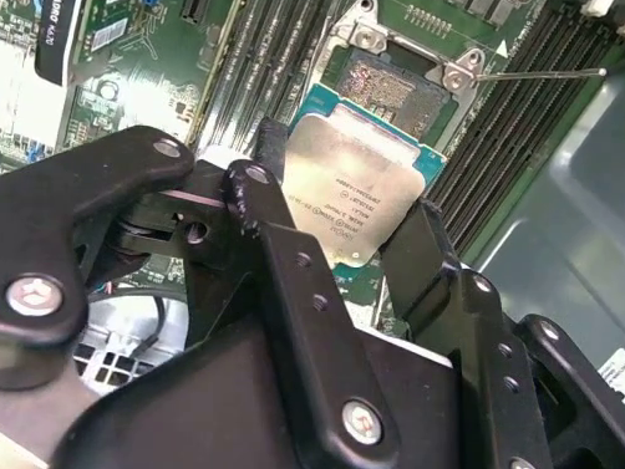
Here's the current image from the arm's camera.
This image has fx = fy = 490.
<question>Checking: how far is the cpu at [354, 177] from my camera right now?
(A) 0.055 m
(B) 0.142 m
(C) 0.228 m
(D) 0.088 m</question>
<answer>B</answer>
<question>Checking: how far is the point at [351, 412] from my camera right now?
(A) 0.102 m
(B) 0.267 m
(C) 0.063 m
(D) 0.165 m</question>
<answer>C</answer>
<question>Checking: how far is the point at [74, 101] from my camera right now?
(A) 0.109 m
(B) 0.052 m
(C) 0.231 m
(D) 0.488 m</question>
<answer>C</answer>
<question>Checking: how far is the point at [39, 125] from my camera right now?
(A) 0.228 m
(B) 0.116 m</question>
<answer>A</answer>
<question>Checking: how far is the point at [402, 209] from my camera right now?
(A) 0.085 m
(B) 0.148 m</question>
<answer>B</answer>
<question>Checking: how far is the point at [477, 259] from my camera right now?
(A) 0.281 m
(B) 0.148 m</question>
<answer>A</answer>
<question>I'd like the distance from the camera to the point at [375, 194].
(A) 0.145 m
(B) 0.086 m</question>
<answer>A</answer>
<question>What distance is the point at [413, 56] from the camera at?
(A) 0.104 m
(B) 0.223 m</question>
<answer>B</answer>
